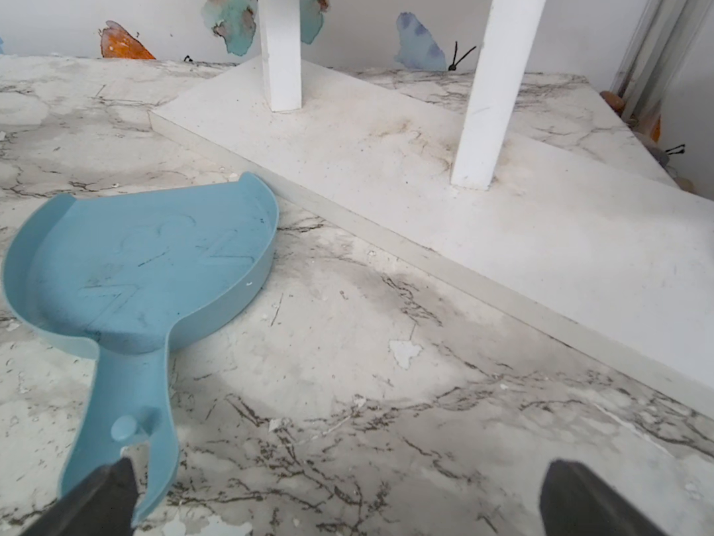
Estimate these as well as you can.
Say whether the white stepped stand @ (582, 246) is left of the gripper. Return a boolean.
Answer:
false
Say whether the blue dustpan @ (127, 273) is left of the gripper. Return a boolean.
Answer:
true
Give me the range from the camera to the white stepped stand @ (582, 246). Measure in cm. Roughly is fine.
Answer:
26 centimetres
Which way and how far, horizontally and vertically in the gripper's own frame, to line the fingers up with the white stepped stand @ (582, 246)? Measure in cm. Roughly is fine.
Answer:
right: 15 centimetres, down: 3 centimetres
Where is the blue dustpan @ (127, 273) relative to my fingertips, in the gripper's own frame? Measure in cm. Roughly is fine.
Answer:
left: 11 centimetres, down: 4 centimetres, forward: 15 centimetres
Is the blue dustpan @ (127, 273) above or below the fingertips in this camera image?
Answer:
above
